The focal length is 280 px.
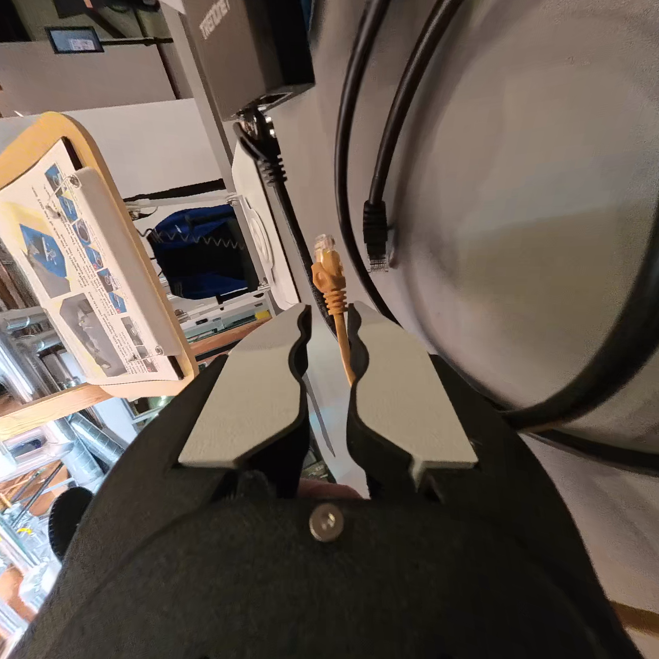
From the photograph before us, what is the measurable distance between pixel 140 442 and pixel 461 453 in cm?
7.5

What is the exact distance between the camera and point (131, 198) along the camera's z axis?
117.5 centimetres

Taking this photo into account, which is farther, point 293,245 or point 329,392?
point 329,392

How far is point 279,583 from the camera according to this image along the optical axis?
0.042m

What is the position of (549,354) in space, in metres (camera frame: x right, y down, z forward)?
(0.074, 0.008, 0.094)

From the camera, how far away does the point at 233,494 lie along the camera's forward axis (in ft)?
0.205

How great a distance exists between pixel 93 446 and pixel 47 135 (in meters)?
3.963

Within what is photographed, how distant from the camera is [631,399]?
78 millimetres

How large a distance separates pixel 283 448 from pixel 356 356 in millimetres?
45

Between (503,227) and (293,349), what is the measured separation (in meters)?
0.081

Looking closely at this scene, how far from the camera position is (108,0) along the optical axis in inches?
70.84

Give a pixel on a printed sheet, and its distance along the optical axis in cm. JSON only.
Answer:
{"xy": [86, 284], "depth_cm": 36.4}

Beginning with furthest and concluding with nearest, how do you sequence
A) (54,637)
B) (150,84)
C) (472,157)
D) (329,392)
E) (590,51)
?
(150,84)
(329,392)
(472,157)
(590,51)
(54,637)

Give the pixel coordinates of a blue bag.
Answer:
(201, 248)

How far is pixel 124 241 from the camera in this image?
30.4 centimetres

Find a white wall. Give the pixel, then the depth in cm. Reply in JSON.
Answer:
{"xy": [140, 140], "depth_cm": 373.7}

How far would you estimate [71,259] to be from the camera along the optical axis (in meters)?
0.356

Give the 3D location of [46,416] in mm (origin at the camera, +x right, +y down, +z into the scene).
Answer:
(-2294, 708, 2262)

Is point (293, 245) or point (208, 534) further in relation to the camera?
point (293, 245)

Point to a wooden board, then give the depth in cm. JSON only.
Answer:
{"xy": [150, 388], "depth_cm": 41.0}

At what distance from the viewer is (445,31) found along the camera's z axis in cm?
8.6
